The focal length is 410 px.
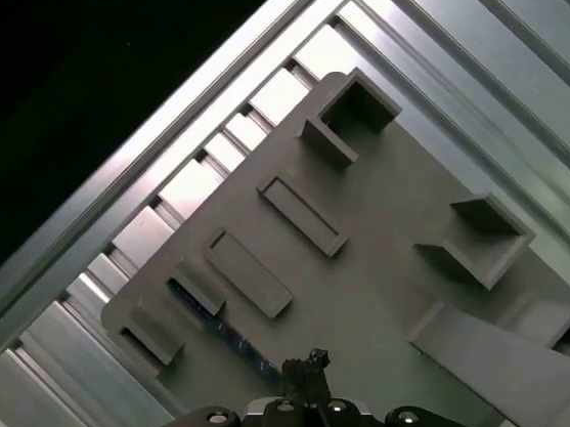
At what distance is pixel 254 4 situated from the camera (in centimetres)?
98.8

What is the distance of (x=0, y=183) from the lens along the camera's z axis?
0.995 m

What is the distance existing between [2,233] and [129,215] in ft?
3.056

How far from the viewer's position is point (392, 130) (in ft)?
0.806

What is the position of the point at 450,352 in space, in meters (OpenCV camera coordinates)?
(0.078, 0.066, 0.192)

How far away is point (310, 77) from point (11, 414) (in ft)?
0.887

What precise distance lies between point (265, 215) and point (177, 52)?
90.3cm

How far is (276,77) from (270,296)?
5.21 inches

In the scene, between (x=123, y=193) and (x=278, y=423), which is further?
(x=123, y=193)

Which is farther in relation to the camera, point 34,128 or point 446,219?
point 34,128

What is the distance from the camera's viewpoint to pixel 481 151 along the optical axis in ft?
0.827

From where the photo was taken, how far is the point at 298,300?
0.239 meters

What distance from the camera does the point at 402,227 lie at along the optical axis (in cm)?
24.2

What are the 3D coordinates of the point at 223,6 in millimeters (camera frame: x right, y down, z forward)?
(-156, -526, 1016)

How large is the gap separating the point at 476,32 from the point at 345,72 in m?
0.088

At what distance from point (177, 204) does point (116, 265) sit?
52 millimetres

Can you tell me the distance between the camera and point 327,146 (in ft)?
0.708

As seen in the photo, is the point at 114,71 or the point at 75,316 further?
the point at 114,71

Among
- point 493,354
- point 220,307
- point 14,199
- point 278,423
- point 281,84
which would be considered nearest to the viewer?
point 278,423

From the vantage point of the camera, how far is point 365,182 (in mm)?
243

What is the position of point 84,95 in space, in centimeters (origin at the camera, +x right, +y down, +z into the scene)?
(-51.2, -30.1, 101.4)

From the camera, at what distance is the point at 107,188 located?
24.2cm

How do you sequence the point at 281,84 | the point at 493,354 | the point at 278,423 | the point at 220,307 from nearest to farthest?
1. the point at 278,423
2. the point at 493,354
3. the point at 220,307
4. the point at 281,84
